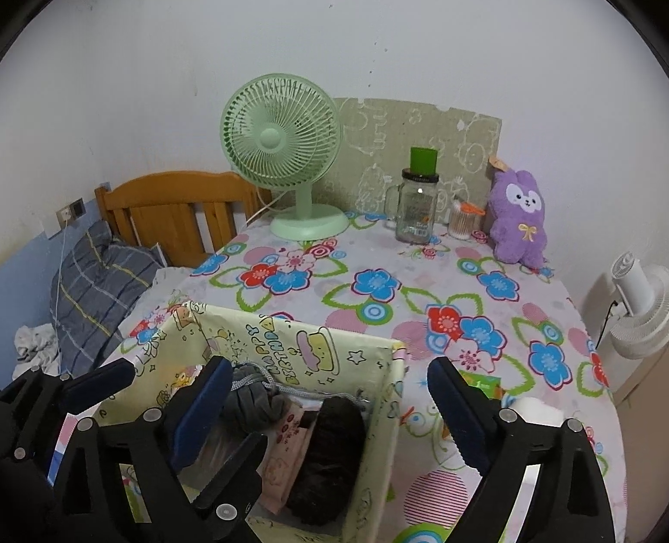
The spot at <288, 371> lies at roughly 219 millimeters from the camera.
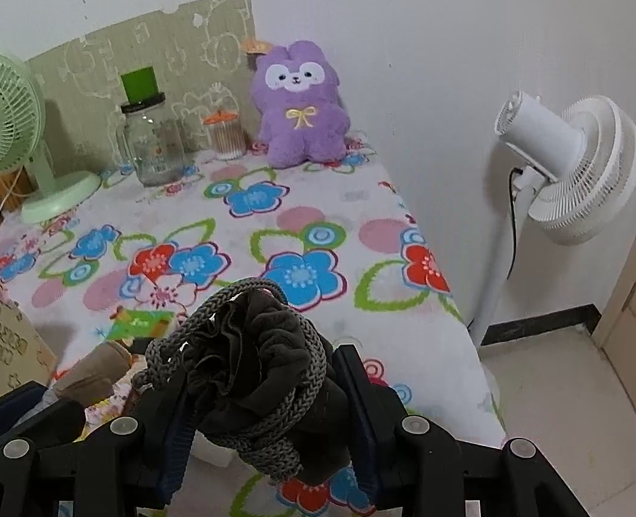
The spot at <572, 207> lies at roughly 489 millimeters from the camera.
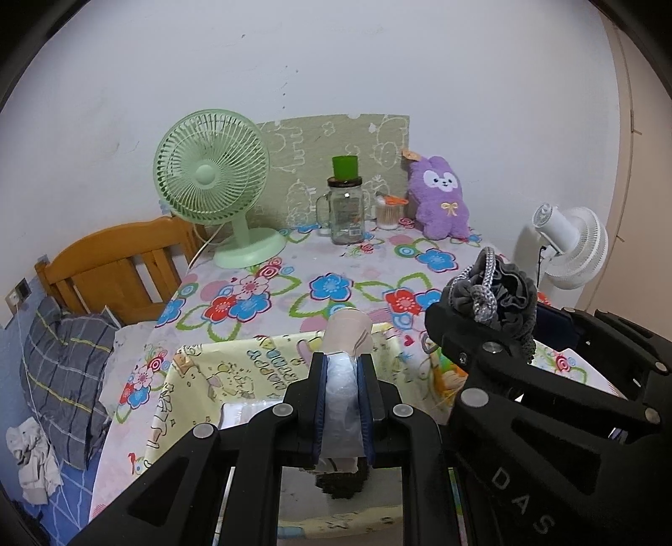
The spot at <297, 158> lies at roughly 561 millimeters from the camera.
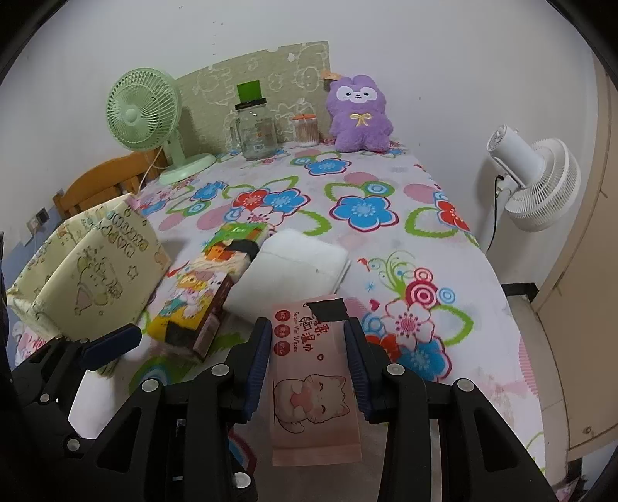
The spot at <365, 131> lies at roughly 423 millimeters from the camera.
